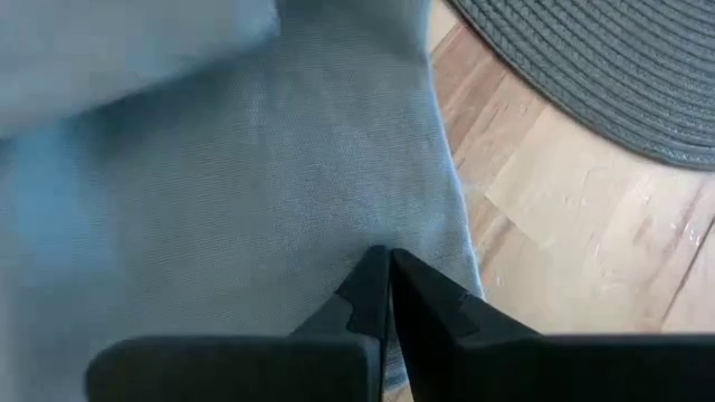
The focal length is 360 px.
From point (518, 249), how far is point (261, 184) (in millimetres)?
85

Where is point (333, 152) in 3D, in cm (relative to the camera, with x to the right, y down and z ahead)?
(-0.8, -1.5, 10.5)

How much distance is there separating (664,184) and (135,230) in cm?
18.2

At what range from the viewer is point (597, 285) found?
0.128 meters

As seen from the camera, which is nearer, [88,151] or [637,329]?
[88,151]

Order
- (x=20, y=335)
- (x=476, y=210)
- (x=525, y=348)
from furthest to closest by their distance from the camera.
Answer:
1. (x=476, y=210)
2. (x=20, y=335)
3. (x=525, y=348)

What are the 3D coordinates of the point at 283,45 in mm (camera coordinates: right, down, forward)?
(-22, -46, 104)

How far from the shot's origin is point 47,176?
8.8 centimetres

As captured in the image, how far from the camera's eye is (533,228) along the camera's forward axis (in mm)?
122

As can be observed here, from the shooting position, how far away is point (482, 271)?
116 mm

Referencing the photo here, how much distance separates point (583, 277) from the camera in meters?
0.127

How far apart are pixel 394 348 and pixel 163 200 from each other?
7.5 cm

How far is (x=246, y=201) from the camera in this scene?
0.098 metres

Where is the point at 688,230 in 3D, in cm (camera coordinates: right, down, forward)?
(12.9, 1.0, 14.1)

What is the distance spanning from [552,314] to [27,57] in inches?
6.55

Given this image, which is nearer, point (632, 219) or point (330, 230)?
point (330, 230)

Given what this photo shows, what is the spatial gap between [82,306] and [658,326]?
187mm

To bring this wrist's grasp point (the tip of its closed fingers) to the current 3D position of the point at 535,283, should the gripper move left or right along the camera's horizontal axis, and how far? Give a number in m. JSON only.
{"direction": "right", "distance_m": 0.049}

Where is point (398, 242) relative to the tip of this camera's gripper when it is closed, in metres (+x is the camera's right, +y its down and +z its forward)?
(0.001, -0.008, -0.002)

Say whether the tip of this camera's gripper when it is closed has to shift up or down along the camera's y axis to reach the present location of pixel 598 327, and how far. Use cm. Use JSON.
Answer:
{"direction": "down", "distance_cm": 2.5}

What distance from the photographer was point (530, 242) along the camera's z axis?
0.399ft

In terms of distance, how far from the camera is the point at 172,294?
9.2cm

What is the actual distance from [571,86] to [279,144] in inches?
4.11

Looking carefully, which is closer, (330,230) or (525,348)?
(525,348)

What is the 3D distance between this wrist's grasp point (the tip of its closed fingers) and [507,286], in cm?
4.0

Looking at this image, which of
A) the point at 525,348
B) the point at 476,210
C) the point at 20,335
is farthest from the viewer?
the point at 476,210

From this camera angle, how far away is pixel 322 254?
10.2 cm
